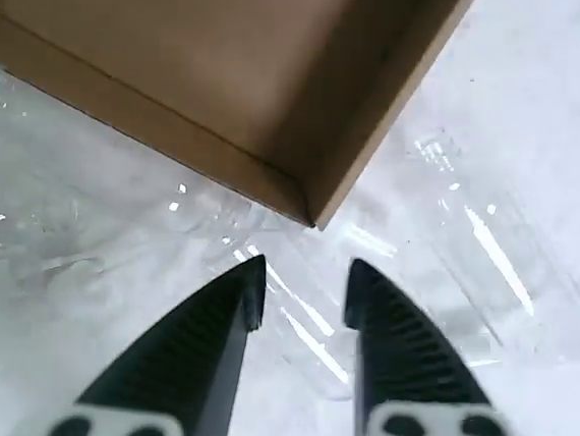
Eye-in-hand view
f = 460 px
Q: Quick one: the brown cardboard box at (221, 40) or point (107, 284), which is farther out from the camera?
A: Point (107, 284) is further away.
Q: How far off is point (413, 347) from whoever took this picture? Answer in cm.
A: Roughly 9.8 cm.
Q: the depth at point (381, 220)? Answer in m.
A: About 0.209 m.
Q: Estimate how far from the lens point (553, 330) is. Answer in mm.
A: 224 mm.
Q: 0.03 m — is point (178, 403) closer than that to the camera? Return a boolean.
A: False
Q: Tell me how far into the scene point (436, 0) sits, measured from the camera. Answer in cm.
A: Close to 15.9 cm.
